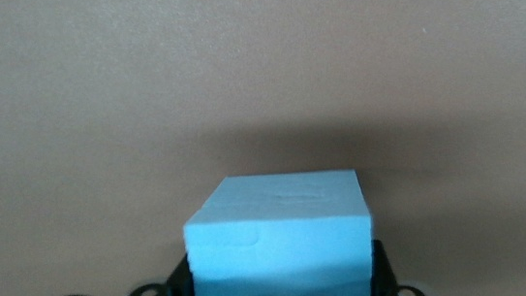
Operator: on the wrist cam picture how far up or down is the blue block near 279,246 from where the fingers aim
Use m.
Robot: 0.024 up
